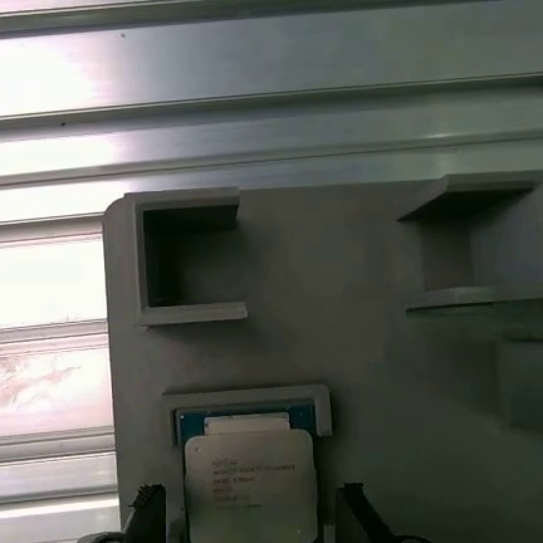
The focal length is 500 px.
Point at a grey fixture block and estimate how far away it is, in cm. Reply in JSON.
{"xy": [489, 235], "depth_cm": 17.0}
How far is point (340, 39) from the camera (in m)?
0.191
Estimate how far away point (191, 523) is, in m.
0.164
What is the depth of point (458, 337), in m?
0.182
